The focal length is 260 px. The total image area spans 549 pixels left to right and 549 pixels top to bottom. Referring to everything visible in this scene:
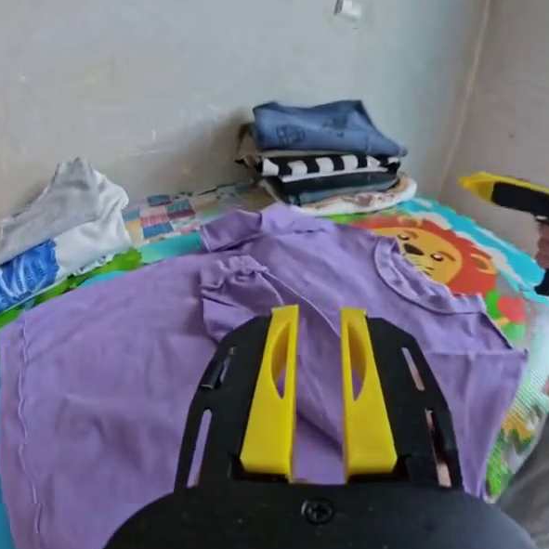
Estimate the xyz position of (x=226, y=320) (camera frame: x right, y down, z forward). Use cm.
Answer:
(-8.1, 7.3, 43.1)

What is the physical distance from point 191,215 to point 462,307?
80.3 centimetres

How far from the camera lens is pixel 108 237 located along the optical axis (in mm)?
551

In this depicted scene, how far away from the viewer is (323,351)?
368 mm

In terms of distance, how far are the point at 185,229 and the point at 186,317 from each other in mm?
385

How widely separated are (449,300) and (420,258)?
0.197 m

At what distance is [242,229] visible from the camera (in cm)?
59.5

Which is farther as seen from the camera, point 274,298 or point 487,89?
point 487,89

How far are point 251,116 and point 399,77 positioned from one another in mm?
873

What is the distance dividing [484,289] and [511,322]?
0.115 meters

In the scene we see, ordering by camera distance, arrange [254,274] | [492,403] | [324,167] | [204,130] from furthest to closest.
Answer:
[204,130] > [324,167] > [254,274] > [492,403]

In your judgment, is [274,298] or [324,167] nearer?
[274,298]

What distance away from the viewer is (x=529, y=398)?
26.6 centimetres

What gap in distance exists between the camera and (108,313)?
0.446 meters

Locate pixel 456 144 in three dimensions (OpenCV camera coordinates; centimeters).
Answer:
(128.5, -102.1, 151.6)

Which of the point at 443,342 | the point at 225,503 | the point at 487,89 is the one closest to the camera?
the point at 225,503

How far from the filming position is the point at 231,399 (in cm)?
7.6

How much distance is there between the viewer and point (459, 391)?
0.969ft

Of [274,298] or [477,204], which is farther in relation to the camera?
[477,204]

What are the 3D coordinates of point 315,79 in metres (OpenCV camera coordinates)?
(0.133, -0.843, 0.960)

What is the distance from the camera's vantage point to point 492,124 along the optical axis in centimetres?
121.9

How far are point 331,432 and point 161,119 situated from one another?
1.029 metres

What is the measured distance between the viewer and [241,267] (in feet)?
1.765
